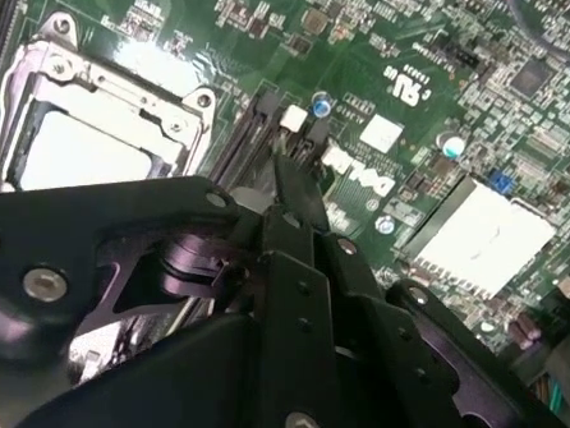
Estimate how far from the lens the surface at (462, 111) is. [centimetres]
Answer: 19.9 centimetres
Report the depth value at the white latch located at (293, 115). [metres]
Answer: 0.176 metres
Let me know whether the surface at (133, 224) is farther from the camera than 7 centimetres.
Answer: yes
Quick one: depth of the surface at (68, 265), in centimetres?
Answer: 7.6 centimetres
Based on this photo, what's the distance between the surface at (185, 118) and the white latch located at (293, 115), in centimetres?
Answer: 4.2 centimetres
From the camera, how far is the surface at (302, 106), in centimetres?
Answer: 19.3 centimetres
